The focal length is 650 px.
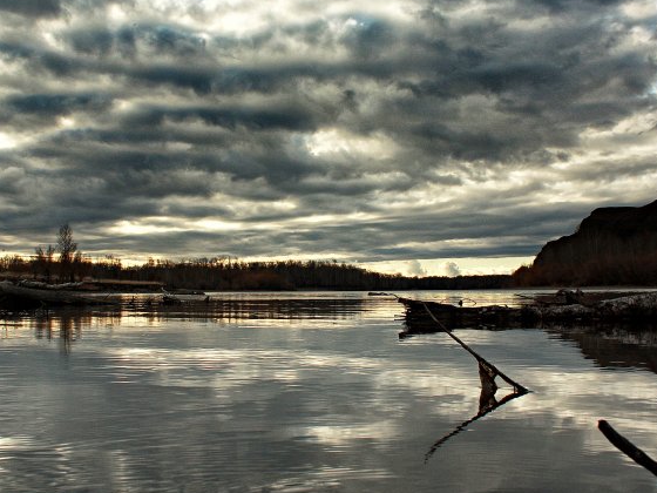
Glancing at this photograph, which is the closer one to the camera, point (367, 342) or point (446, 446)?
point (446, 446)

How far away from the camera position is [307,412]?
6211 mm

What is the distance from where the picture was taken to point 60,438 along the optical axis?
502 cm

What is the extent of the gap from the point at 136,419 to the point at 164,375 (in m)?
3.25

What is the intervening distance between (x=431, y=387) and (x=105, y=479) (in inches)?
190

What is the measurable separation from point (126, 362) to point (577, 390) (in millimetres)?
6809

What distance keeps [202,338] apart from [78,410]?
9374 mm

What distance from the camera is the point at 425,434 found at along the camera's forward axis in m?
5.28

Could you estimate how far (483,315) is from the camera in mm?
21589

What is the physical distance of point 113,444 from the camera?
485 centimetres

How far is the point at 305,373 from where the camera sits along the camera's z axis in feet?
30.2

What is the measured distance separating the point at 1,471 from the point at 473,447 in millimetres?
3212

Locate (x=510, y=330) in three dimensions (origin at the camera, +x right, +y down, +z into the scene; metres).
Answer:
(5.47, 2.53, 19.68)

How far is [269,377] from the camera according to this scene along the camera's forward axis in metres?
8.76

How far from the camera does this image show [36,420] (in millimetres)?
5668

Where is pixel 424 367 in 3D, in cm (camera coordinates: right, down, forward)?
(146, 186, 1001)

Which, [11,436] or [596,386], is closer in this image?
[11,436]

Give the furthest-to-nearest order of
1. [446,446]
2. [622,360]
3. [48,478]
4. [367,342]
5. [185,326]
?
[185,326], [367,342], [622,360], [446,446], [48,478]

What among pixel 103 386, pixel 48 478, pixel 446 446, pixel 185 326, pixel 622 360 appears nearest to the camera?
pixel 48 478

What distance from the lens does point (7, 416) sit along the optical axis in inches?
230

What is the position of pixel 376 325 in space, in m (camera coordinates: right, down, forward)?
(1.59, 2.67, 21.91)

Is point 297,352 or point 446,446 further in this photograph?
point 297,352

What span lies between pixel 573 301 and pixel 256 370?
1737 cm
